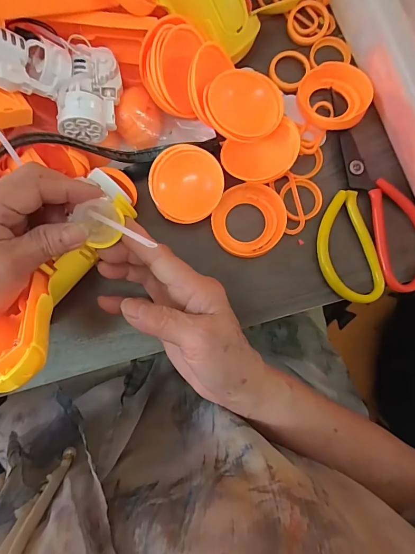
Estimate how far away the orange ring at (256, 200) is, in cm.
27.5
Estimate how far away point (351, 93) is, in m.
0.273
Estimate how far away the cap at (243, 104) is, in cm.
25.7
